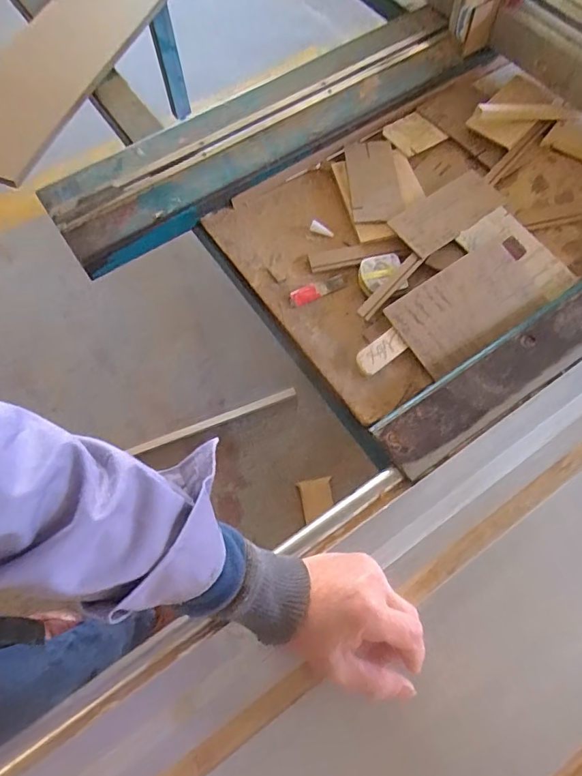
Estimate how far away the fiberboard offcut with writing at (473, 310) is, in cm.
57.5
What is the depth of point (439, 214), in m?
0.630
